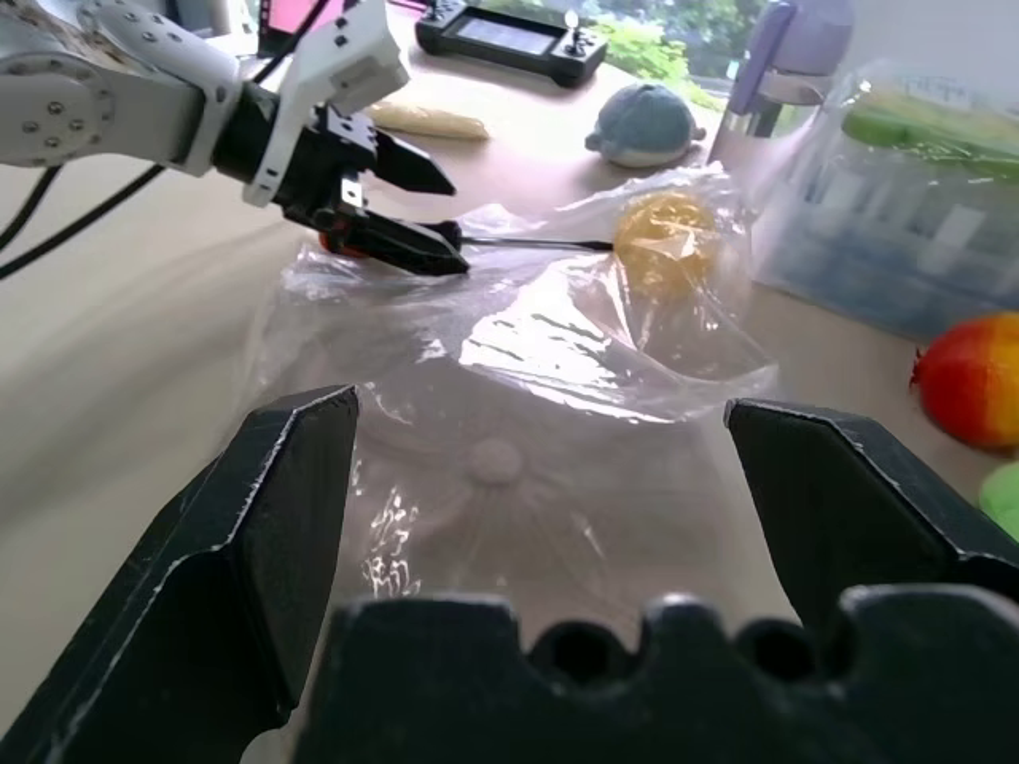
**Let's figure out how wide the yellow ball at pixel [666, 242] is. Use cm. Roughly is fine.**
About 6 centimetres.

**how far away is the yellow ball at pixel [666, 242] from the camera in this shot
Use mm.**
About 344 millimetres.

